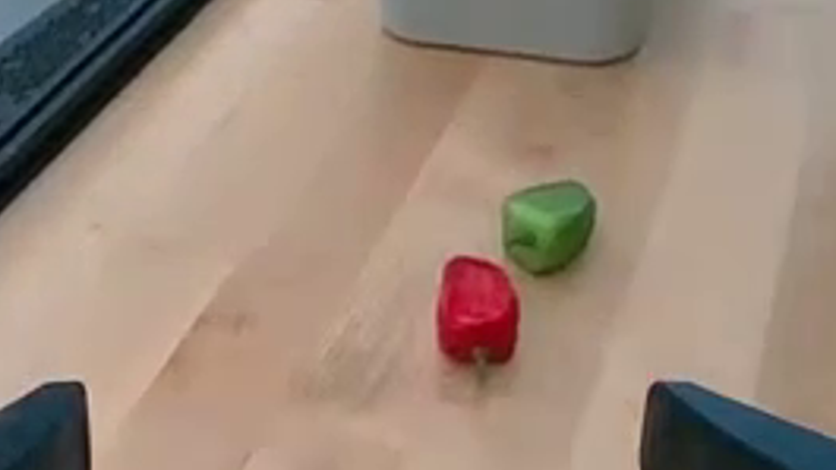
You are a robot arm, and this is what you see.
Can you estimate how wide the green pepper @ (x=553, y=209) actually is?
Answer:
Around 3.4 centimeters across.
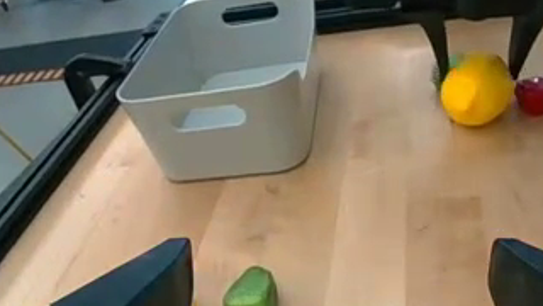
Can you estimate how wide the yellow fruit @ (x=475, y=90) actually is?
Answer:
Around 5.2 centimeters across.
